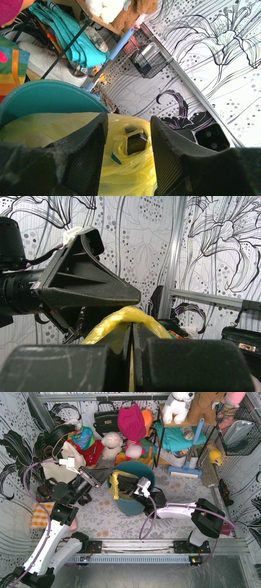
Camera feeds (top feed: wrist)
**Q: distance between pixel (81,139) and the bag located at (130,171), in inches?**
3.5 in

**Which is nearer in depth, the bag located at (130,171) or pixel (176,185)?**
pixel (176,185)

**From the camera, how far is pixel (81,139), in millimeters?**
86 mm

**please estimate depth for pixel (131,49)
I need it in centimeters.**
75.9 cm

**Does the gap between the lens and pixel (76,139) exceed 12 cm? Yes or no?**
no

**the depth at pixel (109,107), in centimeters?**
87.1 cm

